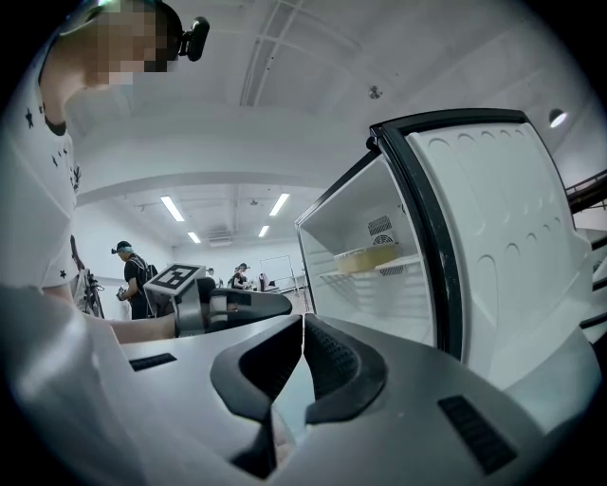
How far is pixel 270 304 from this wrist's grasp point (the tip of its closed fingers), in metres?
0.066

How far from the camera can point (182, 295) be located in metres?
0.126

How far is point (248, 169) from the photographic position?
1471mm

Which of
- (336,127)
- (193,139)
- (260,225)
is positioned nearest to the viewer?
(193,139)

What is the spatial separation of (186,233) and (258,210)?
2.503 meters

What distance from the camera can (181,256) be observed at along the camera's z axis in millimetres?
3953

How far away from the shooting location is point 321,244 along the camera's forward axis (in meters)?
0.550

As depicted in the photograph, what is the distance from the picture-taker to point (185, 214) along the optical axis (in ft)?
9.648

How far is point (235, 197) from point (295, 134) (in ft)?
6.559

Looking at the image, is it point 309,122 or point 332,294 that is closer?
point 332,294

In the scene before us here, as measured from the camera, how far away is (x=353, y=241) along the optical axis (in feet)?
1.855

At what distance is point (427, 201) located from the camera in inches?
5.66

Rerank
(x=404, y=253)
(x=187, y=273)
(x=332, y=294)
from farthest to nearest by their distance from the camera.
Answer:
(x=332, y=294), (x=404, y=253), (x=187, y=273)

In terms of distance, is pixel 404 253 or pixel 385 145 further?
pixel 404 253

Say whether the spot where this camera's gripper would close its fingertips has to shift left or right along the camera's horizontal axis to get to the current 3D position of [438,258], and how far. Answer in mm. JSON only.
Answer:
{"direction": "right", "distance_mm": 174}

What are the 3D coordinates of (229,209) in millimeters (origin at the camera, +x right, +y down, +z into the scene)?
(-1933, -860, 3392)

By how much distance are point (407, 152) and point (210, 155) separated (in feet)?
6.070

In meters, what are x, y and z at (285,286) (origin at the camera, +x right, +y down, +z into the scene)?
(-0.629, 1.419, 4.546)

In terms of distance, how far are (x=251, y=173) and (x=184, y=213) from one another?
9.050ft

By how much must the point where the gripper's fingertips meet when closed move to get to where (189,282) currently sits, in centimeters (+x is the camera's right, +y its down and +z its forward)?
(-13.1, -0.6, 3.3)

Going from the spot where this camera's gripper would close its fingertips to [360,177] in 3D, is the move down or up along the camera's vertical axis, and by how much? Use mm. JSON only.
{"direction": "up", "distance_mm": 190}

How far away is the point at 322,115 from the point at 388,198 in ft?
8.380

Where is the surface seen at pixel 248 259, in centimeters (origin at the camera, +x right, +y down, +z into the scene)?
(-192.0, 56.7, 460.7)

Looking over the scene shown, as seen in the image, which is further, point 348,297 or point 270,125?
point 270,125

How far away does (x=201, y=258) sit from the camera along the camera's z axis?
422.1 cm

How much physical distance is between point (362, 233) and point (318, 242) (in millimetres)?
174

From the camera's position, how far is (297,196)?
11.707 feet
